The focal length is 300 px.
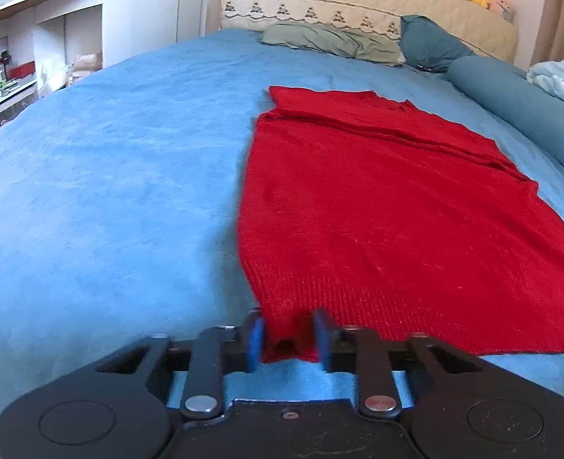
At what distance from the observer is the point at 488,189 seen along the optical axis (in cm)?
32.2

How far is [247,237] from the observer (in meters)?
0.207

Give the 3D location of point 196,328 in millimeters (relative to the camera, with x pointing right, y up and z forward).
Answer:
(-48, -55, 157)

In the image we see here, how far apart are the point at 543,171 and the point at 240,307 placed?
70.4cm

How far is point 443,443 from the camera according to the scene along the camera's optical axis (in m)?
0.041

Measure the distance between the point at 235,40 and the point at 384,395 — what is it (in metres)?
1.396

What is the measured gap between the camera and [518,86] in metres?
0.675

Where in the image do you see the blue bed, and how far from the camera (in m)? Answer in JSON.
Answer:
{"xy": [103, 192], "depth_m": 0.237}

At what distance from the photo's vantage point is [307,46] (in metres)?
1.137

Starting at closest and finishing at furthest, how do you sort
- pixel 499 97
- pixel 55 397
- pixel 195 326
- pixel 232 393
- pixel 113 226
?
pixel 55 397, pixel 232 393, pixel 195 326, pixel 113 226, pixel 499 97

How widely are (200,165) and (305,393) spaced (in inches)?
9.00

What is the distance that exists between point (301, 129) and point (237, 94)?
0.177 meters

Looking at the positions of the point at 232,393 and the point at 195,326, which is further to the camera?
the point at 195,326

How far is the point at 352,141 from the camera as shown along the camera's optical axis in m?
0.364

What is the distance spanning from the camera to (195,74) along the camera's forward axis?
1.870 feet

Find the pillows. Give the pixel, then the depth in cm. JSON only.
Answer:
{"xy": [331, 41], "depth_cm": 113.3}

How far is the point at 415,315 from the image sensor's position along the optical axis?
16.7 cm

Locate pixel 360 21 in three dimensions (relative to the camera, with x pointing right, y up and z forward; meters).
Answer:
(0.417, 1.157, 1.336)

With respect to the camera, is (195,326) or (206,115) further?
(206,115)
